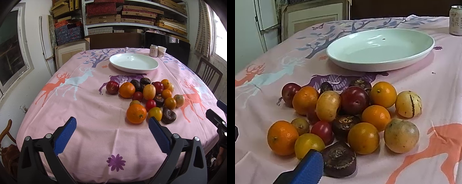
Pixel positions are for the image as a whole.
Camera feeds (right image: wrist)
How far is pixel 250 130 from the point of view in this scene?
32.2cm

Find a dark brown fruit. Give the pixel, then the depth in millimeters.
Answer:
(340,159), 212 millimeters

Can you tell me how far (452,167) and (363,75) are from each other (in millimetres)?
264

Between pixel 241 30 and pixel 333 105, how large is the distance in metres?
1.46

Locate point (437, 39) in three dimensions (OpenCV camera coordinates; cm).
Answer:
(24.8, -15.3, 53.0)

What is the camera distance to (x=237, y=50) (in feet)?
4.51

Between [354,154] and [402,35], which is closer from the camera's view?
[354,154]

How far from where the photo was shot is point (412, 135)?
0.21 m

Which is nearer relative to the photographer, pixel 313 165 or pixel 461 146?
pixel 313 165

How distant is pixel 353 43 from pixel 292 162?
383 millimetres

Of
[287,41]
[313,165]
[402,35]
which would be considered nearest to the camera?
[313,165]

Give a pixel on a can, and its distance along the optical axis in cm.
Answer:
(458, 20), 51.9 cm

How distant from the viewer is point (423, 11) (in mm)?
1234

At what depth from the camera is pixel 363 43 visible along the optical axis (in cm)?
55.6

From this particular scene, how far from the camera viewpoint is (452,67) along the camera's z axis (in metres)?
0.37

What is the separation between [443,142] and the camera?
21.7 centimetres

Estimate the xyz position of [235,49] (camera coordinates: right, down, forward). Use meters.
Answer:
(-0.875, -0.305, 1.356)

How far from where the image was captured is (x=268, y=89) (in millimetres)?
439

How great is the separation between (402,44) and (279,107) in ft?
1.14
